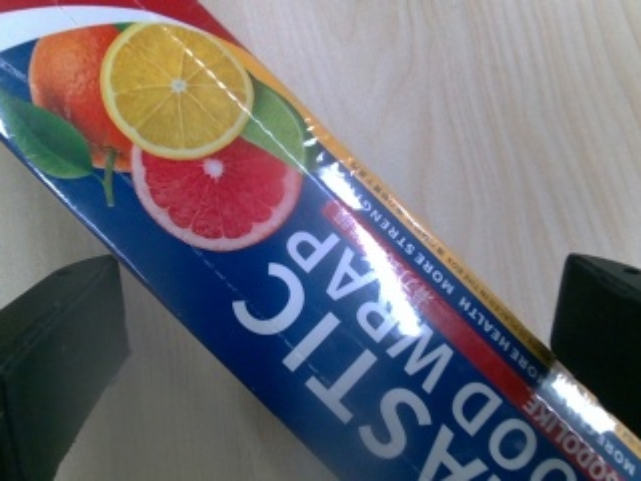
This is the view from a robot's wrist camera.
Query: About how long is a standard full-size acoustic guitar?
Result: A standard full-size acoustic guitar is about one metre long.
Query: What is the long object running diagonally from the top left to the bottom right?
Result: A box of plastic food wrap
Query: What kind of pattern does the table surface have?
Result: A pale wood grain
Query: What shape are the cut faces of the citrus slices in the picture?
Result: Round
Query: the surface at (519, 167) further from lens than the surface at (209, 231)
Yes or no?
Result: Yes
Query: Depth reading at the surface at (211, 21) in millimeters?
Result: 94mm
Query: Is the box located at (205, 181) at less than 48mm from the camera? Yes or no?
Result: No
